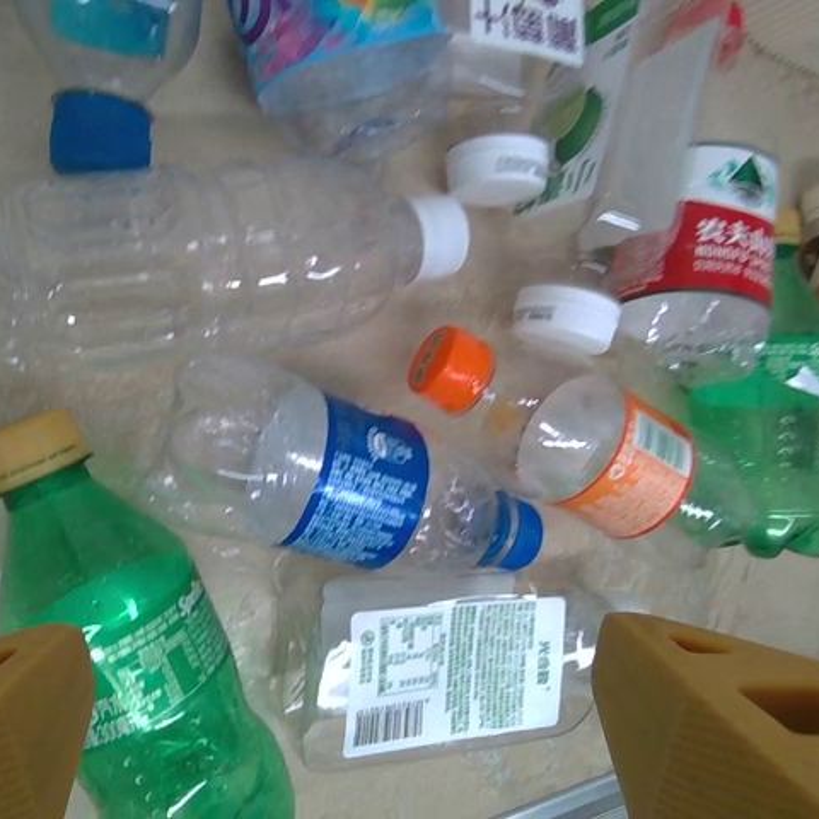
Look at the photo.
**Question:** In the unaltered camera image, is the green bottle at (775, 417) to the left or right of the gripper?
**Answer:** Right.

**Question:** If an object sitting exactly at the photo's centre swapped places with the green bottle at (775, 417), which way would the green bottle at (775, 417) move, left or right?
**Answer:** Left.

